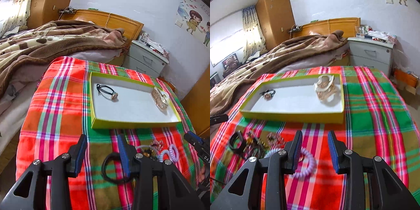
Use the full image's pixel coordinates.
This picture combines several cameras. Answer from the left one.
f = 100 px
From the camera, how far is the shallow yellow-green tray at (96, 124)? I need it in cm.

17.3

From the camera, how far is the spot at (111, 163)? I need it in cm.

15.1

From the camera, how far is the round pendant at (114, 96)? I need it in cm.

24.3

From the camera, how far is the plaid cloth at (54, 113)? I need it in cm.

17.8

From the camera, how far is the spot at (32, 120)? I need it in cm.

15.0

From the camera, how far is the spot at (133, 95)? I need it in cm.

29.1

